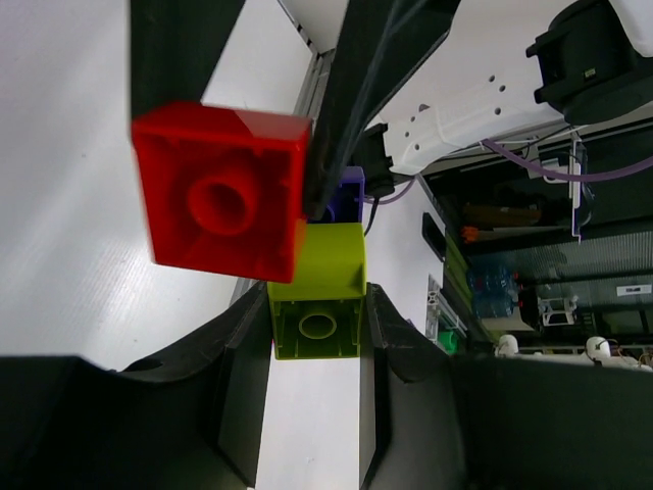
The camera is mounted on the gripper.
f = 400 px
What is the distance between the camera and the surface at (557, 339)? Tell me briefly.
The camera sees the surface at (557, 339) at a depth of 4.546 m.
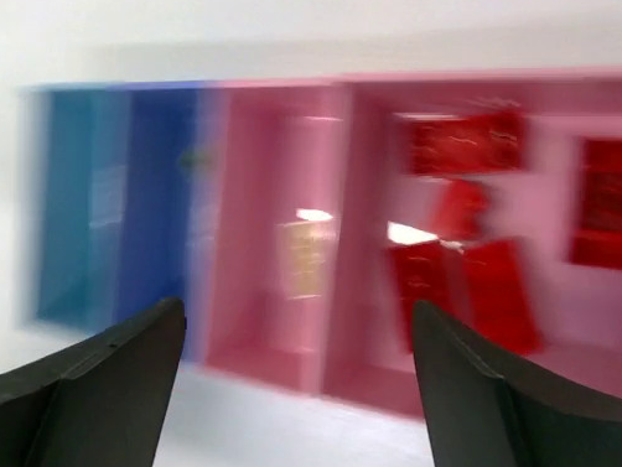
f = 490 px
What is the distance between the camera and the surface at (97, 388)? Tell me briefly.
The camera sees the surface at (97, 388) at a depth of 0.092 m.
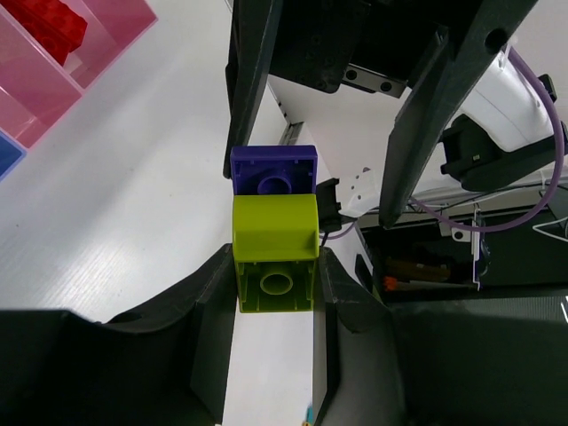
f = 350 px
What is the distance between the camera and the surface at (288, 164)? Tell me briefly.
The camera sees the surface at (288, 164) at a depth of 0.135 m.
